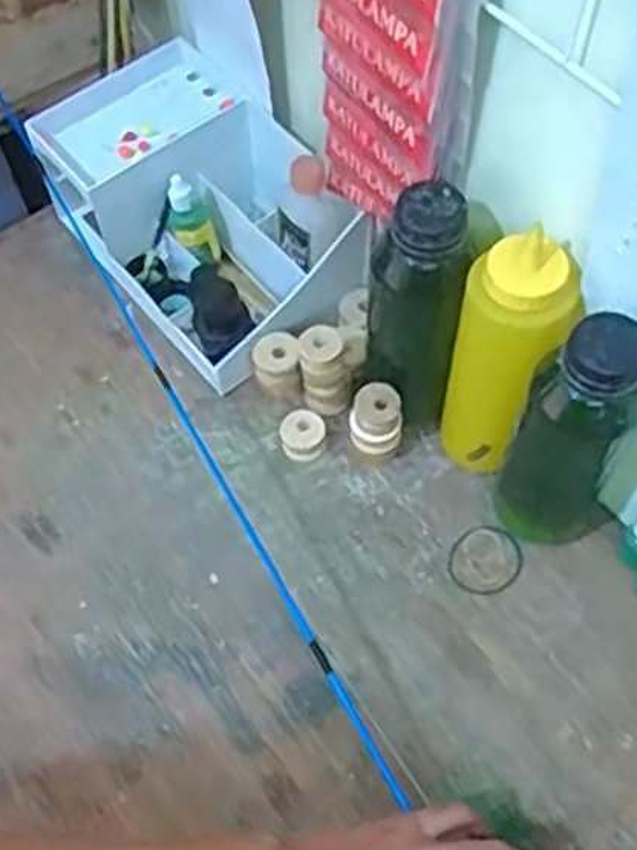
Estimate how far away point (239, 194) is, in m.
0.665
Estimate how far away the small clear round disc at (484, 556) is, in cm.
64.4
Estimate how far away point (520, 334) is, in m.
0.566
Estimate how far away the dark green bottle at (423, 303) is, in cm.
61.2
